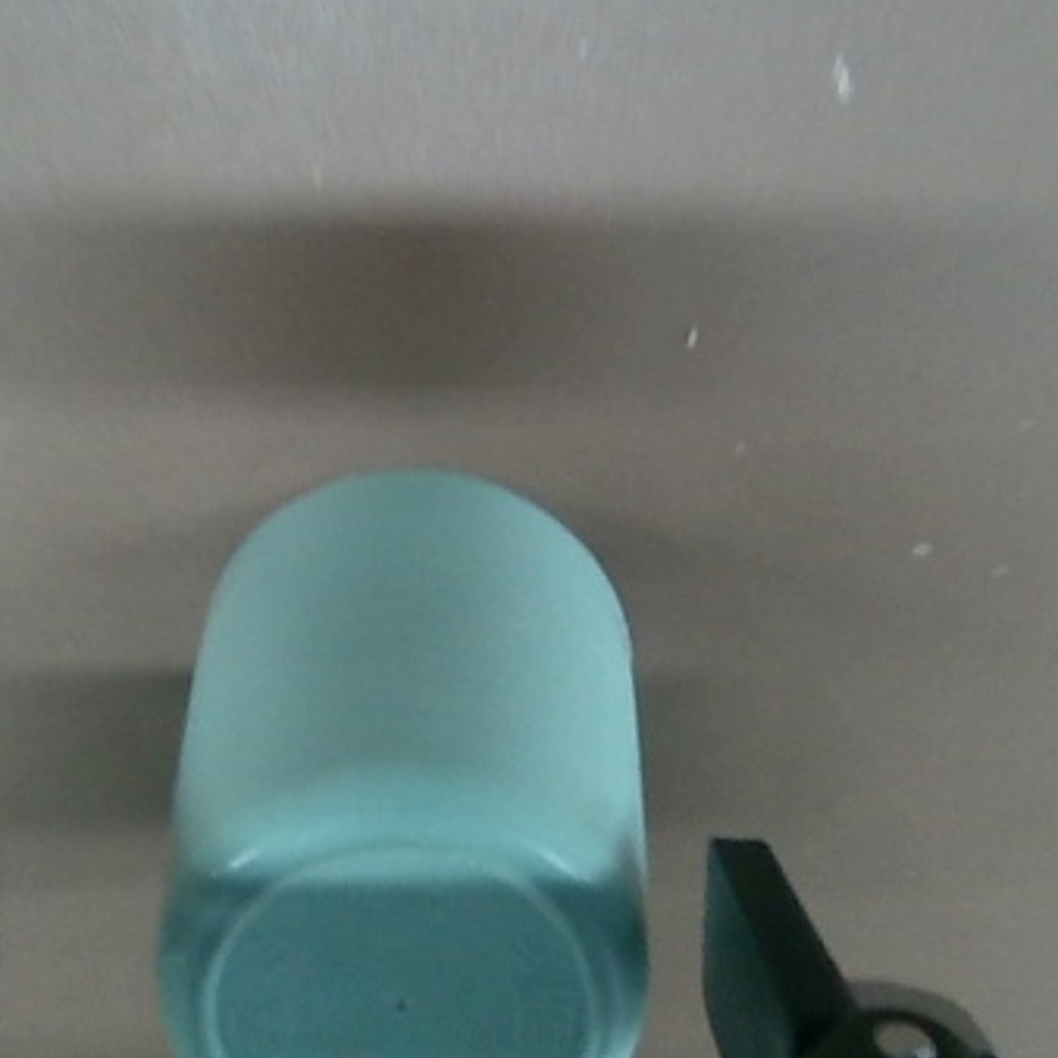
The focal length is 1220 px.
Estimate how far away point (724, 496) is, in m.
0.204
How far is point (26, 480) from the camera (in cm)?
20.3
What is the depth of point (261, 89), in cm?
18.7
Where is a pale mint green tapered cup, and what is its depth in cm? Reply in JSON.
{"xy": [405, 921], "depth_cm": 12.6}
